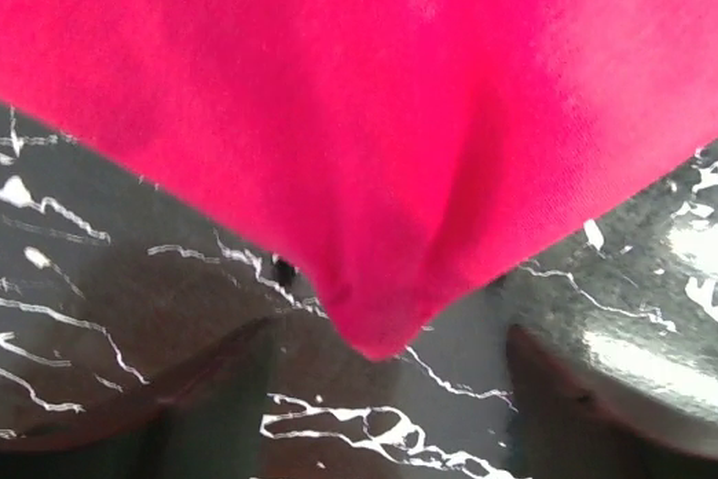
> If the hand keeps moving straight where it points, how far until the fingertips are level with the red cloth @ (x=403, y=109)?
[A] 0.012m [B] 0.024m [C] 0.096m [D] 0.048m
[B]
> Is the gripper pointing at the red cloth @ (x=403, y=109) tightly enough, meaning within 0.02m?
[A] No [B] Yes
[A]
